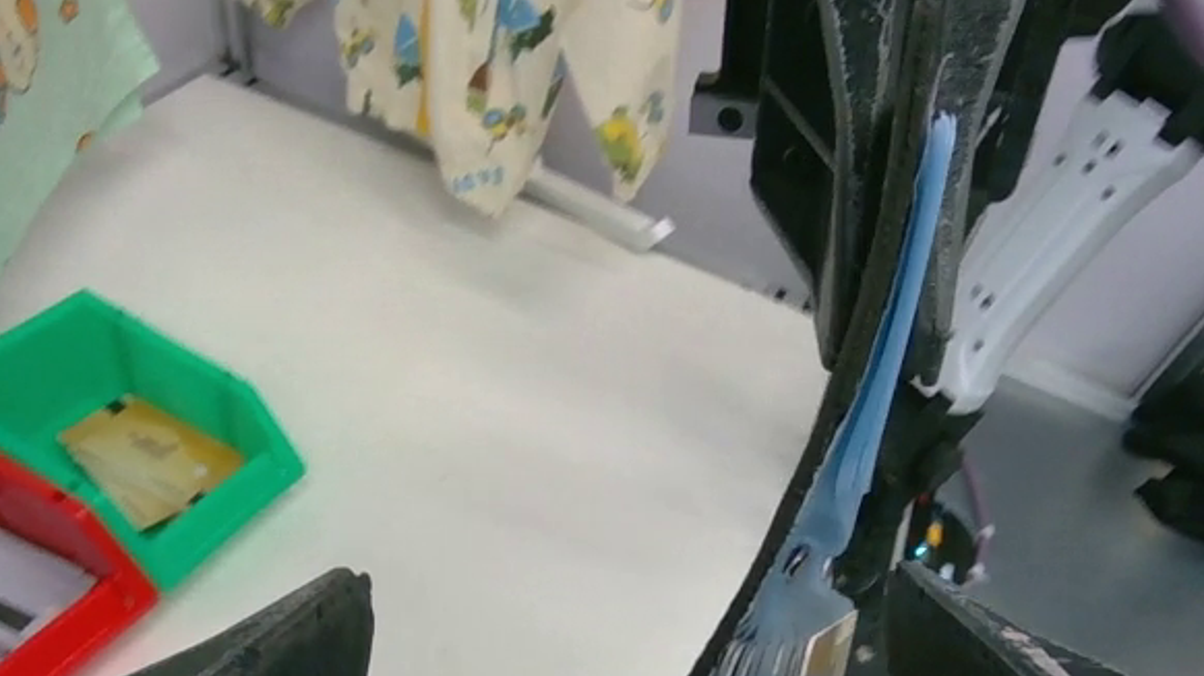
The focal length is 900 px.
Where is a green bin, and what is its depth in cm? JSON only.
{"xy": [81, 358], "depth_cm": 57.6}
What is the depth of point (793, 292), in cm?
87.9
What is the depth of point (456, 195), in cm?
77.8
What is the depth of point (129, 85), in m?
0.701
